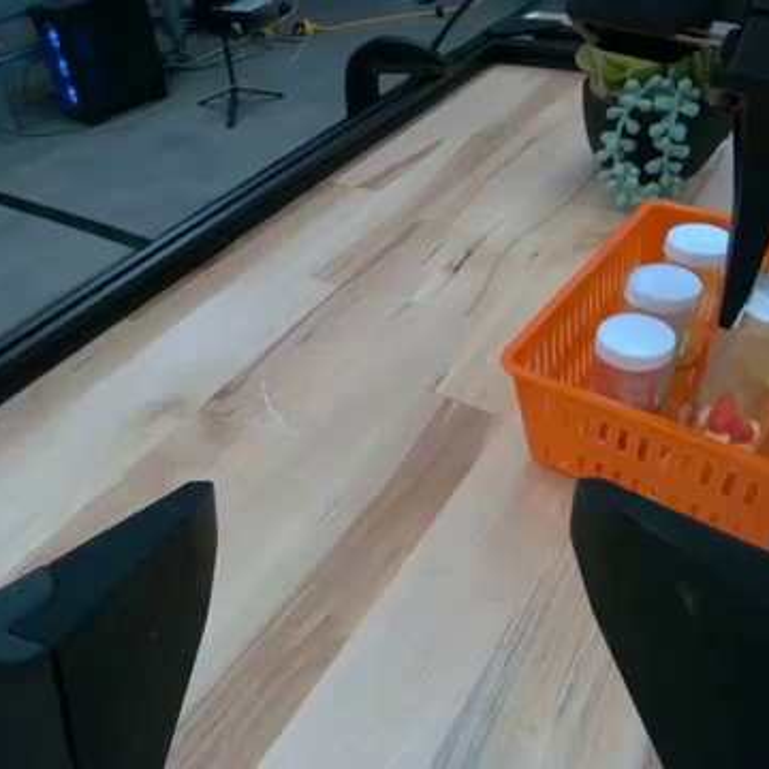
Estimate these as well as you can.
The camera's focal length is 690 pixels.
<question>To get my fingers lined up with the round white cap at x=663, y=289, which way and how far do I move sideways? In m, please. Use signs: + is right.</question>
<answer>0.115</answer>
<question>To get my fingers lined up with the bottle at x=635, y=340, which way and how far do I move sideways? In m, please. Use signs: + is right.</question>
<answer>0.094</answer>
<question>To get my fingers lined up with the basket at x=744, y=490, which way and how far do I move sideways? In m, please. Use signs: + is right.</question>
<answer>0.119</answer>
<question>How far forward along the gripper's pointing direction does the bottle at x=635, y=340 sit relative to the gripper's fingertips? In m, please.</question>
<answer>0.139</answer>
<question>If I'm looking through this camera, how far away is the round white cap at x=663, y=289? In m, please.</question>
<answer>0.266</answer>
